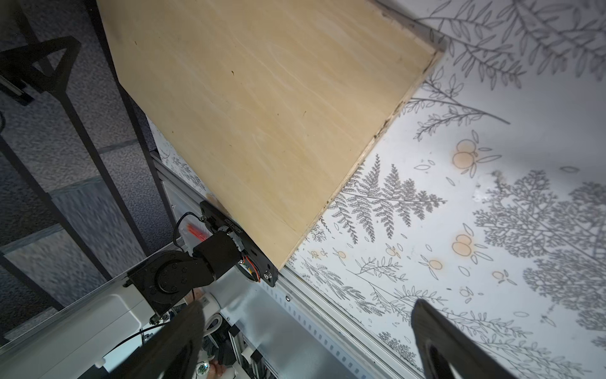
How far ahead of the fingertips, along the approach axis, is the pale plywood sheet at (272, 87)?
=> Roughly 13.8 centimeters ahead of the tips.
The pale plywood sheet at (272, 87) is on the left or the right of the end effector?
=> Left.
